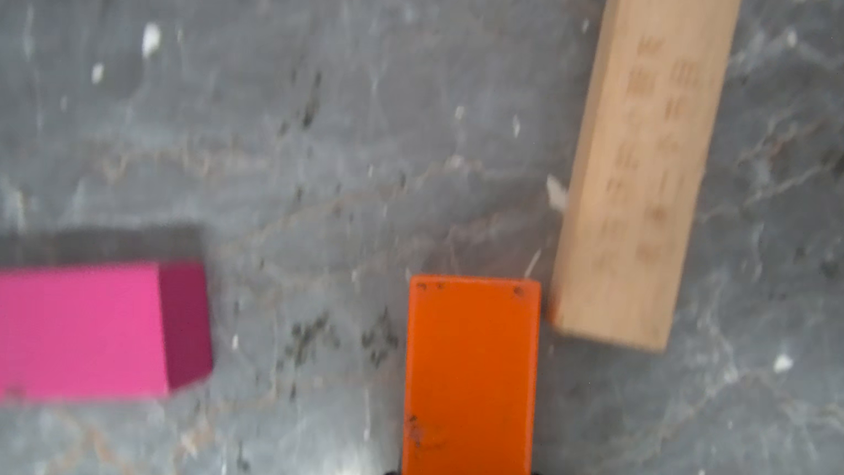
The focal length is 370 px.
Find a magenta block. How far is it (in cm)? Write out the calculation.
Pixel: (101, 332)
Endpoints: (77, 267), (85, 399)
Span in the image = sqrt((85 - 77)^2 + (399 - 267)^2) = 132 px
Real span ≈ 2.8 cm
Depth = focal length * real span / span in the image = 370 * 2.8 / 132 = 7.8 cm
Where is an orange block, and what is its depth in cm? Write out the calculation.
Pixel: (480, 415)
Endpoints: (405, 416), (532, 422)
Span in the image = sqrt((532 - 405)^2 + (422 - 416)^2) = 127 px
Real span ≈ 2.8 cm
Depth = focal length * real span / span in the image = 370 * 2.8 / 127 = 8.2 cm
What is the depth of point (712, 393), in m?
0.10
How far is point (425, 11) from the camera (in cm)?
9.1
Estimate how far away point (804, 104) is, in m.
0.09
